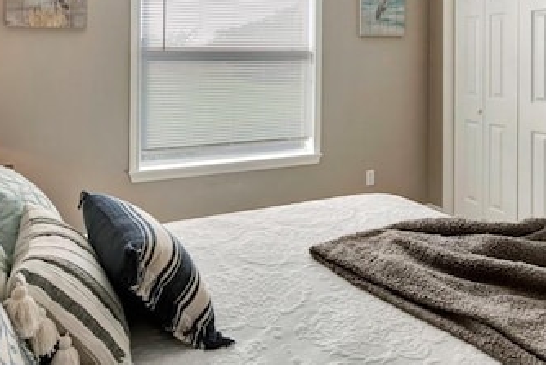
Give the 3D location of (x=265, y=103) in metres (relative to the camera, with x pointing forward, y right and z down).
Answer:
(4.41, -0.04, -0.55)

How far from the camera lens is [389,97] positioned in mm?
4748

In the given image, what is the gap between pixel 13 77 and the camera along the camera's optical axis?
12.1 feet

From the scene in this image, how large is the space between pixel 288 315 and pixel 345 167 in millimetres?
3143

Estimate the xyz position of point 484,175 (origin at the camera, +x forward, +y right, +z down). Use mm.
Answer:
(4368, 1550, -49)

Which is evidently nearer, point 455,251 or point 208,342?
point 208,342

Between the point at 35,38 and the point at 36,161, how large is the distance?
0.70 meters

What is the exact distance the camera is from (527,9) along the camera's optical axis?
3.87m

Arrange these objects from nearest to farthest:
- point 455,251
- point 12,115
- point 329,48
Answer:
point 455,251 < point 12,115 < point 329,48

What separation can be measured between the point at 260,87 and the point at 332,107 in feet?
1.83

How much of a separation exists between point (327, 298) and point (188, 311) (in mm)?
409

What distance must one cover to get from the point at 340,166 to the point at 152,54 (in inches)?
61.1

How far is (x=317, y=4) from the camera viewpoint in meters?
4.43

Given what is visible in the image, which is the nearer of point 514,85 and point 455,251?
point 455,251

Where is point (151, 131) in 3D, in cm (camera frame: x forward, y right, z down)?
(409, -77, -32)

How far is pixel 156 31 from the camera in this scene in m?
4.03

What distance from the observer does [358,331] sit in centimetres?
145

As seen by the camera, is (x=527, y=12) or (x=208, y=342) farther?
(x=527, y=12)

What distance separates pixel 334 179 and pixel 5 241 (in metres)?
3.21

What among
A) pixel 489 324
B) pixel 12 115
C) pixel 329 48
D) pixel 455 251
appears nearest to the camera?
pixel 489 324

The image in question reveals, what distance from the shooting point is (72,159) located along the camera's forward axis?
387 centimetres

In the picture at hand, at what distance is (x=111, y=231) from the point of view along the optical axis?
1.52 meters

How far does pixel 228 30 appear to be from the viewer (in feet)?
13.9
